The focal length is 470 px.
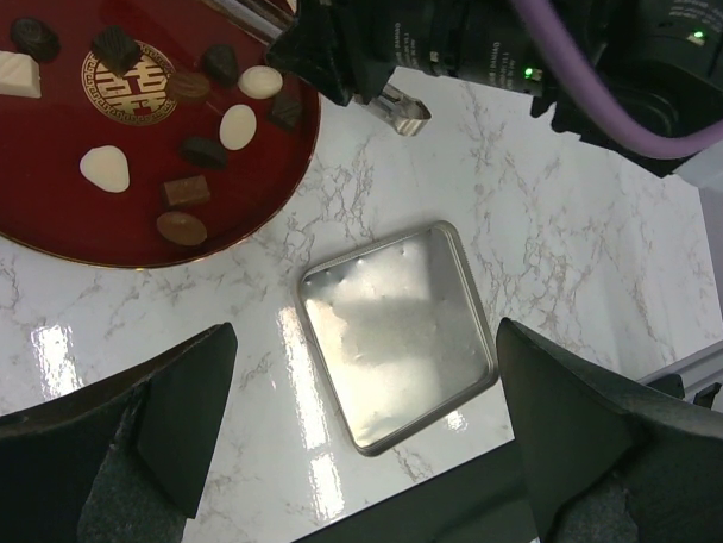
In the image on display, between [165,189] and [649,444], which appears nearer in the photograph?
[649,444]

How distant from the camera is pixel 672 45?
0.649 ft

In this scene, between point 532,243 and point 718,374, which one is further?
point 718,374

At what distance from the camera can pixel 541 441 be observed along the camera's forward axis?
110 mm

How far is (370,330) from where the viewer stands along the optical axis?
1.468ft

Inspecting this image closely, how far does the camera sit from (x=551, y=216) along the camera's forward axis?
0.57m

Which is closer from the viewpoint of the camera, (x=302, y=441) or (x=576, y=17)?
(x=576, y=17)

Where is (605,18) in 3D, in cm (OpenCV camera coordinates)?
(11.3, -11.7, 21.2)

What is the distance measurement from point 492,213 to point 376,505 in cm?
32.9

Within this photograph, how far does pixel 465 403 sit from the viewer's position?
481 millimetres

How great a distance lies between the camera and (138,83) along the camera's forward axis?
0.37 meters

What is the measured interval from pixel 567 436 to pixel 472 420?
42.2cm

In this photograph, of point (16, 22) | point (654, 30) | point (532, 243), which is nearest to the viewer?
point (654, 30)

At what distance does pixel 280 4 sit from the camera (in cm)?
41.0

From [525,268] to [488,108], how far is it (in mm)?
189

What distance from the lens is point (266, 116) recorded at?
1.345 feet

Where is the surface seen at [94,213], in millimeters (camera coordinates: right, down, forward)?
(-201, -43, 352)

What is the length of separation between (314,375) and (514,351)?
31.0 centimetres

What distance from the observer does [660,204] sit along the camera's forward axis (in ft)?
2.18

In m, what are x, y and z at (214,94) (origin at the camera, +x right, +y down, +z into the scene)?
(-0.125, -0.151, 0.398)

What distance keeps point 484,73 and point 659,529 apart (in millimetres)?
242

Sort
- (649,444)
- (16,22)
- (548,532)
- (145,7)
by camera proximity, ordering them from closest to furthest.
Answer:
(649,444)
(548,532)
(16,22)
(145,7)
